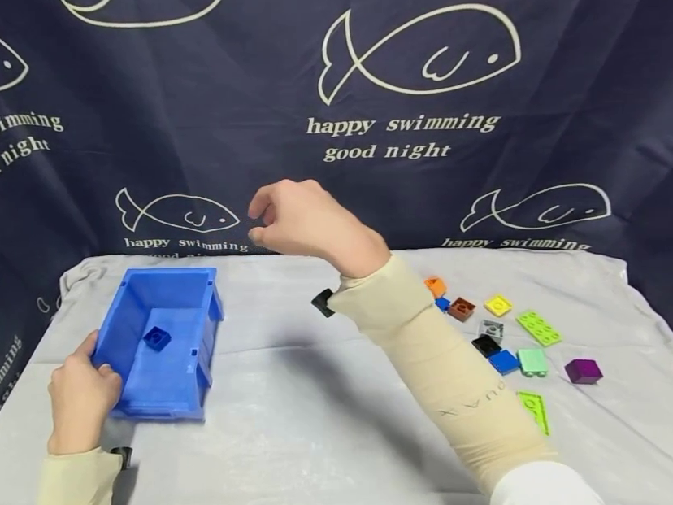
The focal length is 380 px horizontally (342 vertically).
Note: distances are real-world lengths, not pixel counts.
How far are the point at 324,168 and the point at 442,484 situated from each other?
1.639ft

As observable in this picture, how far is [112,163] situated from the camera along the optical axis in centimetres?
59.5

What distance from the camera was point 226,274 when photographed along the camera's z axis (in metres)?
0.712

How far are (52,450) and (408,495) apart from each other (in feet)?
1.381

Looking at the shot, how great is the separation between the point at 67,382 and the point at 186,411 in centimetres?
15.6

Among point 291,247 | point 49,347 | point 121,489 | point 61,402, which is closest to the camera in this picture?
point 291,247

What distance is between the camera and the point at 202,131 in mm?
526

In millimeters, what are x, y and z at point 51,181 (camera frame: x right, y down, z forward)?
(-499, -141, 608)

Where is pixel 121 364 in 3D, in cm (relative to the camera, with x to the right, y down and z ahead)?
(-33.4, 19.5, 54.5)

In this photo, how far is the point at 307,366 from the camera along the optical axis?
598mm

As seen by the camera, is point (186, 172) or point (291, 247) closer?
point (291, 247)

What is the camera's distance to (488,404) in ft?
1.129

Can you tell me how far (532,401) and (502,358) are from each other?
2.85 inches

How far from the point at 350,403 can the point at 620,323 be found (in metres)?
0.461

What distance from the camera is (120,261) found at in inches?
29.63

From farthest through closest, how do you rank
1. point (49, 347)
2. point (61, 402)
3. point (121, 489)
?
point (49, 347) → point (121, 489) → point (61, 402)

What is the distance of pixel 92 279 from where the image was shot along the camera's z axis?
2.294 feet

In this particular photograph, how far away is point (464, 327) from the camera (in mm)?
679

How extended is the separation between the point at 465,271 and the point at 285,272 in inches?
12.94

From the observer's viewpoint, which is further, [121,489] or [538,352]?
[538,352]

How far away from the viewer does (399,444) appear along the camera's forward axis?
0.525 meters

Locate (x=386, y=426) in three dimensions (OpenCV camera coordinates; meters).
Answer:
(0.068, 0.270, 0.542)

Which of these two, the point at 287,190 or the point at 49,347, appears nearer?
the point at 287,190
